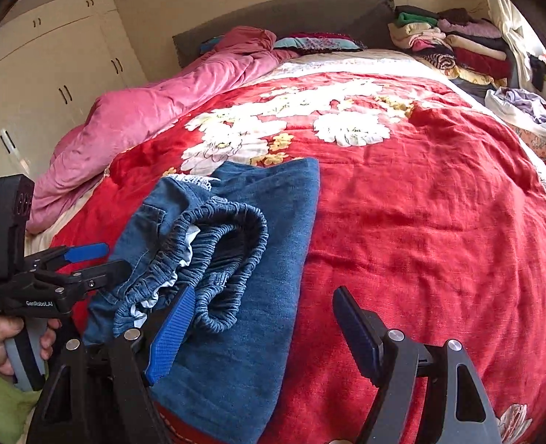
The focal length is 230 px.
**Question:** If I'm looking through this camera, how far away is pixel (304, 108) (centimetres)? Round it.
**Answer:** 36 centimetres

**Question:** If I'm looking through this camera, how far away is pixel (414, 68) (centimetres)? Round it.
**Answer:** 58 centimetres

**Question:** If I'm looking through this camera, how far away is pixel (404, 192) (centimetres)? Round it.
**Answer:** 18 centimetres

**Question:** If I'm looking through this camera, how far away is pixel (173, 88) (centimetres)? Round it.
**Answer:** 60 centimetres

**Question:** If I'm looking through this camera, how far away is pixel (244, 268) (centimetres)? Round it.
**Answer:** 14 centimetres

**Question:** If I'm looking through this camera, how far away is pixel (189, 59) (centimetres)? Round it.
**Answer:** 180 centimetres

